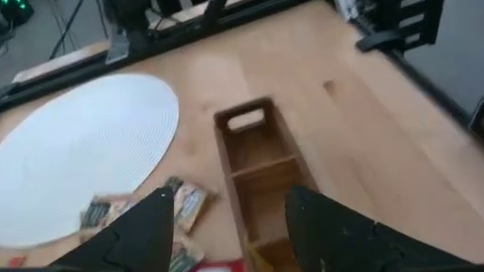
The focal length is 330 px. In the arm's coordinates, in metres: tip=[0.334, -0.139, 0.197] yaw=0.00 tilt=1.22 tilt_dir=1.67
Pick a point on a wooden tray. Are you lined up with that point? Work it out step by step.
Wooden tray: pixel (262, 184)
Spot straight below the gripper: below the image
Offset right in the image ≈ 0.006 m
Offset up in the image ≈ 0.152 m
Image right, in the arm's axes = (cos(yaw), sin(yaw)) = (cos(0.00), sin(0.00)) = (1.000, 0.000)
Image up, in the arm's axes = (-sin(yaw), cos(yaw)) = (0.000, 1.000)
Move = offset right * image right + offset up * image up = 0.006 * (1.000, 0.000) + 0.152 * (0.000, 1.000) = (0.006, 0.152) m
Goal = tip + move = (0.334, -0.139) + (0.006, 0.152) = (0.340, 0.013) m
Length of the move = sqrt(0.006^2 + 0.152^2) = 0.152 m
Lined up (within 0.02 m)? 0.152 >= 0.02, so no
